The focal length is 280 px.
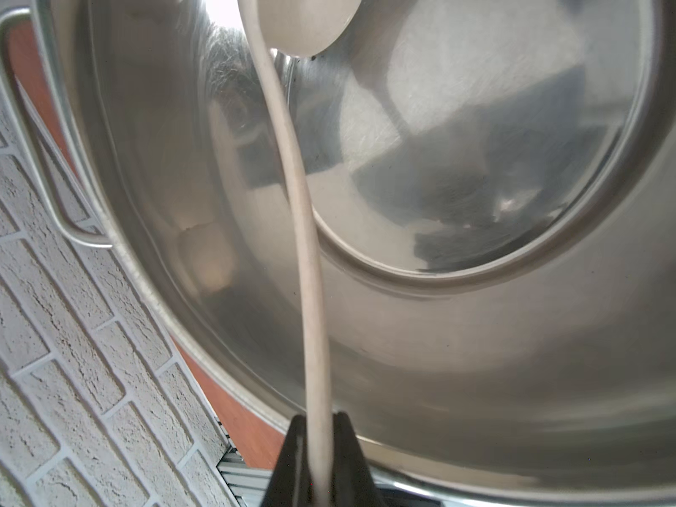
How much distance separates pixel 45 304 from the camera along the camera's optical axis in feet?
1.25

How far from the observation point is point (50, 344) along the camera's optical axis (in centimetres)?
37.1

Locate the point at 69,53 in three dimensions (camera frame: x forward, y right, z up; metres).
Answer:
(0.107, -0.106, 0.074)

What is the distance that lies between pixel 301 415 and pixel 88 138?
0.14m

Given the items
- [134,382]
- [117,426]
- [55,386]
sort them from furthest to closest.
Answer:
1. [134,382]
2. [117,426]
3. [55,386]

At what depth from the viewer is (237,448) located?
1.582 ft

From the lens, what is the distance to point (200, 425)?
1.702 ft

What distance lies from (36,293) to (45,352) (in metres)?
0.08

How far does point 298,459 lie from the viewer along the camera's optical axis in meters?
0.07

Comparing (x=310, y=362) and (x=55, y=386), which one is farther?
(x=55, y=386)

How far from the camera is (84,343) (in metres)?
0.40

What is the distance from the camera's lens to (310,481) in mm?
67

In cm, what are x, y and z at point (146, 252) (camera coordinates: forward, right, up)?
(13.5, -9.5, 0.0)

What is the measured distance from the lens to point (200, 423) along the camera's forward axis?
520mm

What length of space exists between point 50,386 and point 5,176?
28.8cm

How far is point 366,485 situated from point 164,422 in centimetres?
55.4

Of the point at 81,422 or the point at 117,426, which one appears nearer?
the point at 81,422
